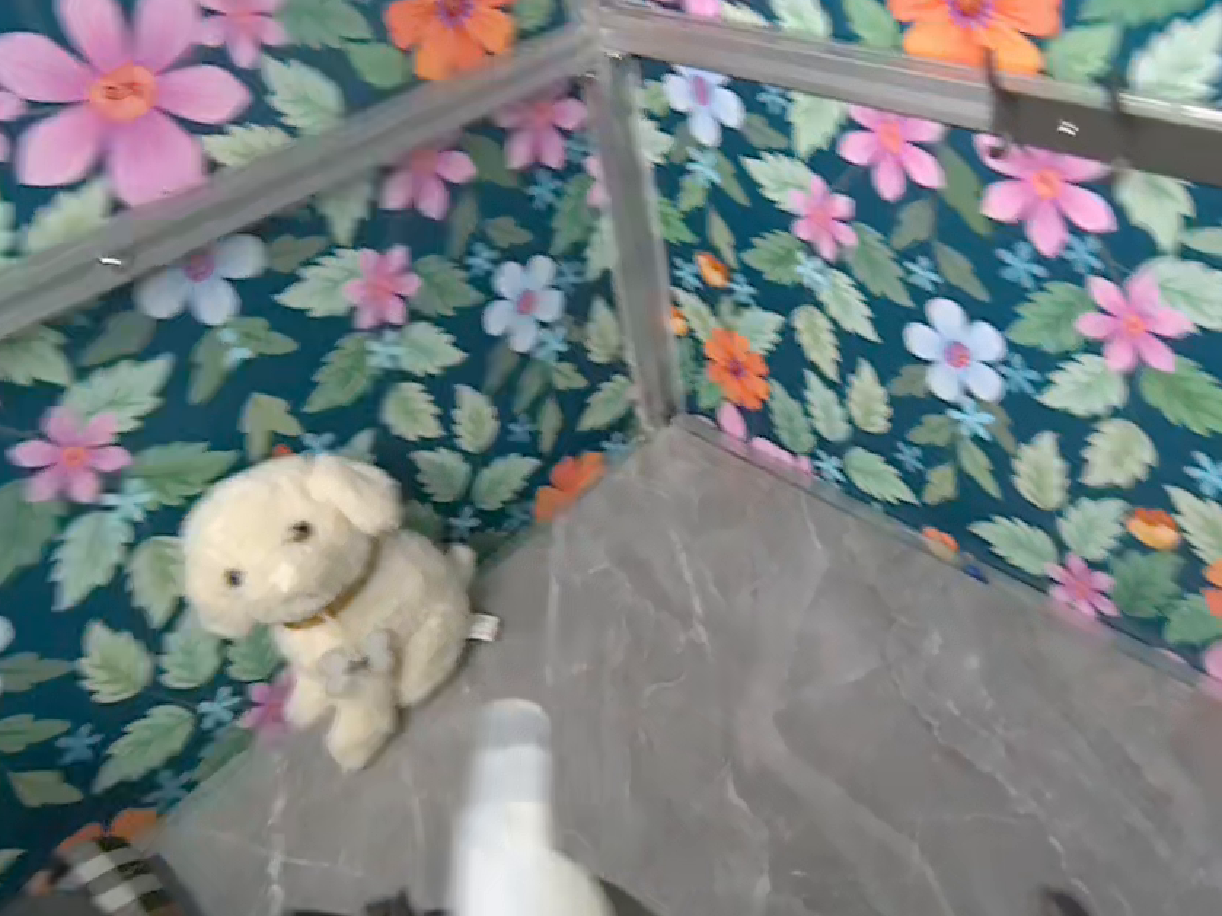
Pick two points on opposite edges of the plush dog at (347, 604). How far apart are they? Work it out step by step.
Actual size ≈ 23.0 cm
Opposite edges: (221, 482), (436, 689)
Apparent size = √((436 − 221)² + (689 − 482)²) = 298 px
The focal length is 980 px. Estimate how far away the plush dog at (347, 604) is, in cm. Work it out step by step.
Distance from the camera = focal length × actual size ÷ apparent size = 980 × 23.0 ÷ 298 = 75.6 cm
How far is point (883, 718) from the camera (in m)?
0.750
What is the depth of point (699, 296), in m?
0.961
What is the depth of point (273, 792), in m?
0.756
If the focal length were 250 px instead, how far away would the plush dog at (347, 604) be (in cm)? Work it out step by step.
Distance from the camera = focal length × actual size ÷ apparent size = 250 × 23.0 ÷ 298 = 19.3 cm
